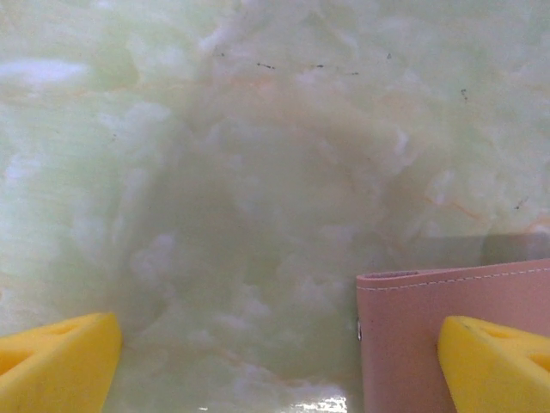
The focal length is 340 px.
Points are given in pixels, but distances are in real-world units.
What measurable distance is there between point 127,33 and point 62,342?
0.274ft

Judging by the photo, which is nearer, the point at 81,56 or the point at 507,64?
the point at 81,56

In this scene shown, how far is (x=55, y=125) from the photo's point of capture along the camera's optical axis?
94 mm

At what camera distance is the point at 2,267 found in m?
0.091

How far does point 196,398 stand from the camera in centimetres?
9.8

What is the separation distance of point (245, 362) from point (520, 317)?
0.280ft

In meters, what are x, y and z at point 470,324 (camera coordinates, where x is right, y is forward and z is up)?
(0.049, 0.083, -0.030)

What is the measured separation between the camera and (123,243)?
0.096 m

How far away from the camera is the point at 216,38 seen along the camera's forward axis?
10.1 centimetres

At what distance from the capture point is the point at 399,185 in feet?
0.357

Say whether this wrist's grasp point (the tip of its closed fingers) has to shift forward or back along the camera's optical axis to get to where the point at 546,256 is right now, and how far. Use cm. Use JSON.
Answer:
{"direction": "forward", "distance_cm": 2.1}

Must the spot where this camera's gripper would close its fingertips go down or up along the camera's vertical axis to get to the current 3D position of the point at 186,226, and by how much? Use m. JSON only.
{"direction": "up", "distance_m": 0.024}

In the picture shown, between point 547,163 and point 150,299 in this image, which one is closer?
point 150,299

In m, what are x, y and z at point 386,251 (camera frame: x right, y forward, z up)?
(0.036, 0.108, -0.014)

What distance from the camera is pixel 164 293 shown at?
97 mm

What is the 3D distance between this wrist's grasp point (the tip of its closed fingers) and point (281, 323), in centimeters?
0.9

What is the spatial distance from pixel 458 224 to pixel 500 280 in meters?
0.020

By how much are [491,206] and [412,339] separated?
54 millimetres

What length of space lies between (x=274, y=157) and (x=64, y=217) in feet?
0.205

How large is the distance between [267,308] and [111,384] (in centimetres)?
4.9

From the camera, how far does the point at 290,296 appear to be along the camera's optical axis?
0.103 metres

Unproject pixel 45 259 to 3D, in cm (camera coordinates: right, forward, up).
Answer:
(-6.4, 9.3, -1.5)

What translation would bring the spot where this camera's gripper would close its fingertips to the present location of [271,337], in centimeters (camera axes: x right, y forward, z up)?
(-0.2, 0.6, -1.0)

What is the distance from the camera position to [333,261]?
4.14 inches

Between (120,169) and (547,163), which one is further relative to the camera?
(547,163)
